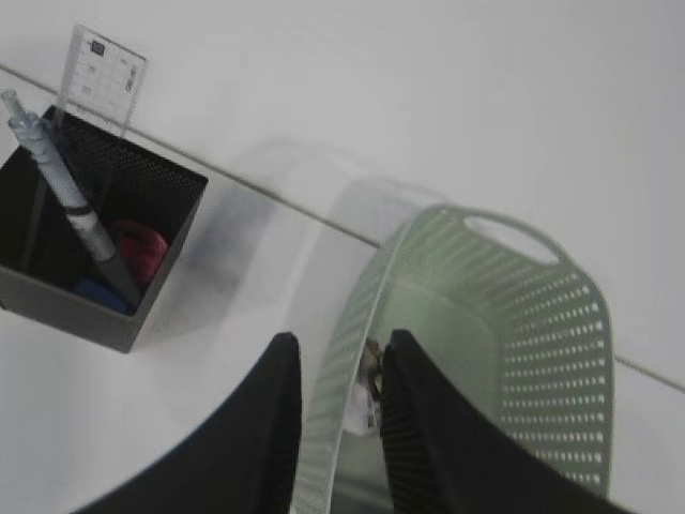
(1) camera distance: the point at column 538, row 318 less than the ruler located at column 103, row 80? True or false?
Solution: false
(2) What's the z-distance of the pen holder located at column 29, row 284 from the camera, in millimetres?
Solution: I'd estimate 207 millimetres.
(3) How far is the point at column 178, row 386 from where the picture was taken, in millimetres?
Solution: It's 303 millimetres away.
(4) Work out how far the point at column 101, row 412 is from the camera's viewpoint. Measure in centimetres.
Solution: Its depth is about 28.5 centimetres.
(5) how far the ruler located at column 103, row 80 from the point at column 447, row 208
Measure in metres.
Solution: Close to 0.188 metres.
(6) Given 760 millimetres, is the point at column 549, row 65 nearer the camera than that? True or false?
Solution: true
